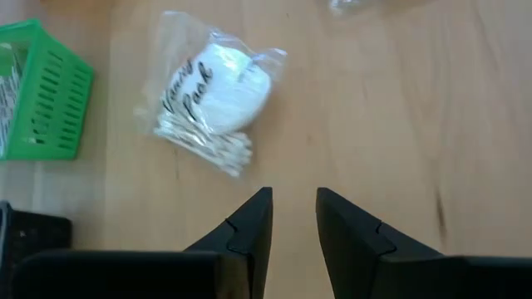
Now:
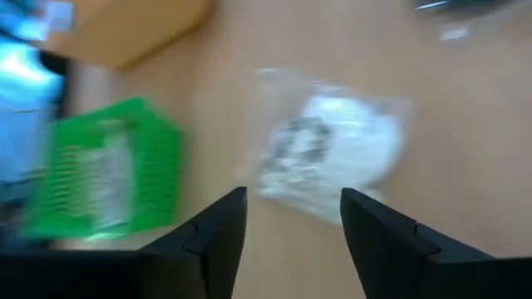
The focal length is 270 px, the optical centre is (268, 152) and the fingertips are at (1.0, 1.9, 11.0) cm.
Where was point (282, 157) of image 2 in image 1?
[174, 98]
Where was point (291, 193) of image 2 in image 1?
[179, 133]
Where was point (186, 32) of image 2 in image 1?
out of view
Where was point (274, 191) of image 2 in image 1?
[166, 131]
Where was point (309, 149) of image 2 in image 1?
[195, 91]
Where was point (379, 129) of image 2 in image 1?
[255, 78]
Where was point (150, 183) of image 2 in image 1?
[39, 113]
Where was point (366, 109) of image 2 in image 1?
[246, 58]
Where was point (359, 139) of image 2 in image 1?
[235, 84]
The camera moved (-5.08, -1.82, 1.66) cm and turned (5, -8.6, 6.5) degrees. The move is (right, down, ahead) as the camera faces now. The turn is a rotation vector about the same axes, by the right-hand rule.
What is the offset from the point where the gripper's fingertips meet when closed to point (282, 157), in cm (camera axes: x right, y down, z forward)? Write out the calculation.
Match in image 1: (174, 98)
Lens distortion: small
Corrected for the turn = (174, 98) rotated by (-5, 8.6, -6.5) degrees = (214, 132)
Parallax in x = 214 - 282 = -68 px
Pixels from centre = 214 - 268 = -54 px
Depth = (focal length × move right - pixels from centre × move ahead) / parallax = (270 × (-5.08) - (-54) × 1.66) / (-68) = (-1371.6 - (-89.64)) / (-68) = -1281.96 / (-68) = 18.9 cm
Right of the camera = (x - centre x) × depth / focal length = (282 - 268) × 18.9 / 270 = 1.0 cm
Down from the camera = (y - centre y) × depth / focal length = (157 - 152) × 18.9 / 270 = 0.3 cm
Offset = (right, down, depth) - fingertips = (1.0, 0.3, 18.9) - (1.0, 1.9, 11.0) = (0.0, -1.6, 7.9) cm
Between the fingers? no
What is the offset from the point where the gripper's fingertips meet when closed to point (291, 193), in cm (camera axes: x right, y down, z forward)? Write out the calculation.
Match in image 1: (179, 133)
Lens distortion: small
Corrected for the turn = (179, 133) rotated by (-5, 8.6, -6.5) degrees = (222, 164)
Parallax in x = 222 - 291 = -69 px
Pixels from centre = 222 - 268 = -46 px
Depth = (focal length × move right - pixels from centre × move ahead) / parallax = (270 × (-5.08) - (-46) × 1.66) / (-69) = (-1371.6 - (-76.36)) / (-69) = -1295.24 / (-69) = 18.8 cm
Right of the camera = (x - centre x) × depth / focal length = (291 - 268) × 18.8 / 270 = 1.6 cm
Down from the camera = (y - centre y) × depth / focal length = (193 - 152) × 18.8 / 270 = 2.9 cm
Offset = (right, down, depth) - fingertips = (1.6, 2.9, 18.8) - (1.0, 1.9, 11.0) = (0.6, 1.0, 7.8) cm
Between the fingers? no
